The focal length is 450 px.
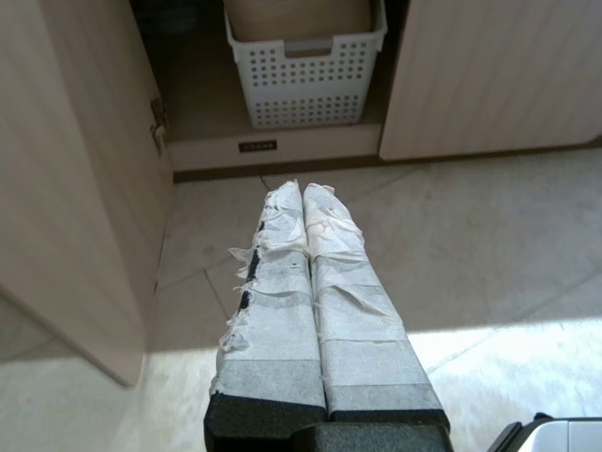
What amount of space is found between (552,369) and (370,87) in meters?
0.58

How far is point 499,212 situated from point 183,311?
2.017ft

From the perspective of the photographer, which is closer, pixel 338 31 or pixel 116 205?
pixel 116 205

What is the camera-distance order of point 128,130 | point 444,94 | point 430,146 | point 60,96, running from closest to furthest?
point 60,96 → point 128,130 → point 444,94 → point 430,146

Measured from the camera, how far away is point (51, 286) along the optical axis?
0.43 metres

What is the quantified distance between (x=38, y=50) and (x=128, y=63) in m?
0.25

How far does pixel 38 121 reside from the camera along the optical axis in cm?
40.9

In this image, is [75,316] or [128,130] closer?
[75,316]

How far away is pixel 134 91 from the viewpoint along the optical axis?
0.66 m

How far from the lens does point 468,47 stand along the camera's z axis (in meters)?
0.69

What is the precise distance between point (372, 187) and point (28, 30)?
0.66 m

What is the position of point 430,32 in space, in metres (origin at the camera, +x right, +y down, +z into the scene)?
(0.182, -0.277, 0.660)

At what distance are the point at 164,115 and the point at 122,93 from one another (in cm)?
18.8

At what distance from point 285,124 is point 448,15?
350 mm

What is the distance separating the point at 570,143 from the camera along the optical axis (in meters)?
0.91

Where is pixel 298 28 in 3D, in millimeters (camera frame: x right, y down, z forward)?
(-6, -322, 737)

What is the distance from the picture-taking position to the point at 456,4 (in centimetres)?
62.7

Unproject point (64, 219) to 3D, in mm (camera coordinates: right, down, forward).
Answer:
(-251, -7, 455)

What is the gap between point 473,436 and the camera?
67.1 cm

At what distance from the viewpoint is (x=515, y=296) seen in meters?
0.79

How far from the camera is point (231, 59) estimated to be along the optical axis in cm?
100.5

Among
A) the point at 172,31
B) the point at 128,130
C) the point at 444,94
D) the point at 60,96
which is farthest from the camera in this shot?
the point at 172,31

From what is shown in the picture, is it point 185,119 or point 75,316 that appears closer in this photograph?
point 75,316
